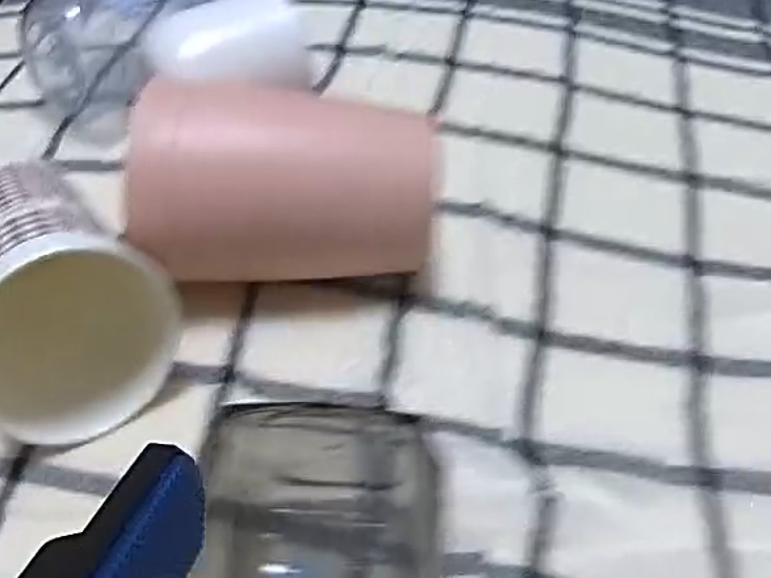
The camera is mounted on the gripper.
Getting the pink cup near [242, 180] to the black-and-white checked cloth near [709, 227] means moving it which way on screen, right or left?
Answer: right
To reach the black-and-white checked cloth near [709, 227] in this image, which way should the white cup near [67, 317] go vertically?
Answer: up
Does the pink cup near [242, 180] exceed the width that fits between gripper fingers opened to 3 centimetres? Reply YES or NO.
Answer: YES
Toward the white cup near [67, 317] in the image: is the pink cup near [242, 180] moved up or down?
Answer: down
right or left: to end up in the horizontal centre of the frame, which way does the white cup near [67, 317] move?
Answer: right
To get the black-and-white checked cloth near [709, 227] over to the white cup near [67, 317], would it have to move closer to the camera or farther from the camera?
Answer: closer
